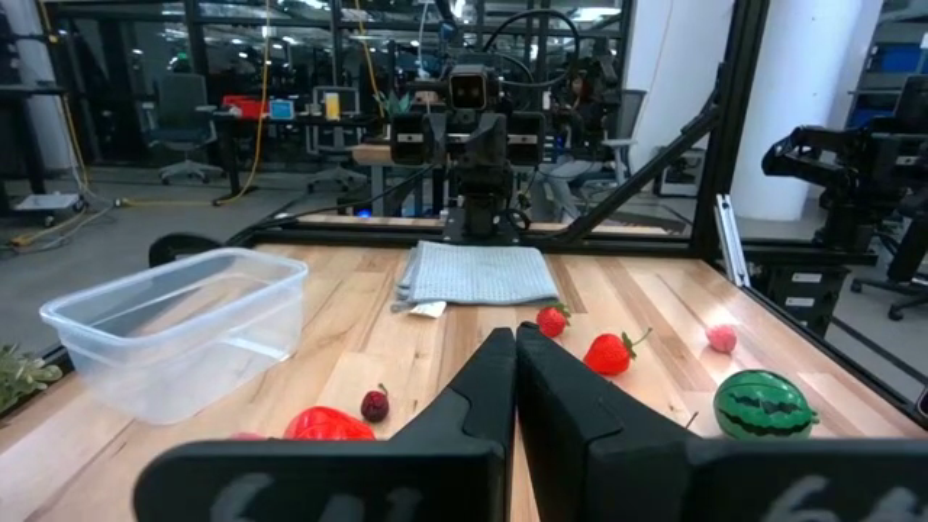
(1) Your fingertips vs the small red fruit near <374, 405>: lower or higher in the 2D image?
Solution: In the 2D image, the fingertips appear higher than the small red fruit near <374, 405>.
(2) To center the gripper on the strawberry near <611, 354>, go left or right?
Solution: The answer is right.
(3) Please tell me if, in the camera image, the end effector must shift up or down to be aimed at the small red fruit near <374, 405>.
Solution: I'd say down.
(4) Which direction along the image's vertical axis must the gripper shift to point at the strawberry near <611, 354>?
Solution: It has to go down to point at the strawberry near <611, 354>.
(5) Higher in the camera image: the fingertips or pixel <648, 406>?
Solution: In the camera image, the fingertips appear higher than pixel <648, 406>.
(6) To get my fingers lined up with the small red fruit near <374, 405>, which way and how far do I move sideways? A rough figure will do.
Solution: 86mm to the left, approximately.
